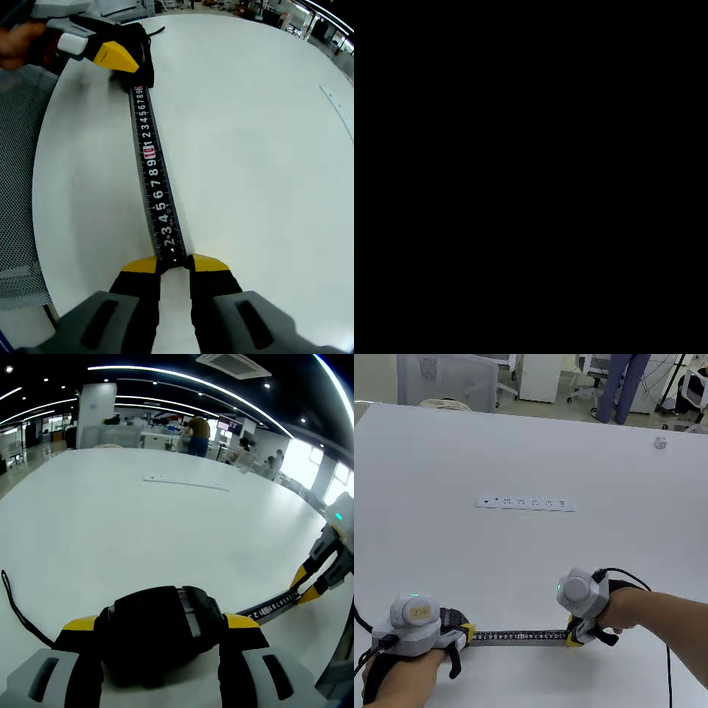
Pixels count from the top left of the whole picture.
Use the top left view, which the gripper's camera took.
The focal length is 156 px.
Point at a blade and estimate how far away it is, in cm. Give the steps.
Position in the image: (154, 184)
Endpoints: (140, 181), (168, 175)
Size in the image = √((168 - 140)² + (181 - 175)²) = 29 px
Real size ≈ 2.3 cm
Depth = focal length × real size / size in the image = 156 × 2.3 / 29 = 12.4 cm
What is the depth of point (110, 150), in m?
0.15
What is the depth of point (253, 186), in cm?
13.9
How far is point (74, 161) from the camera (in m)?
0.15
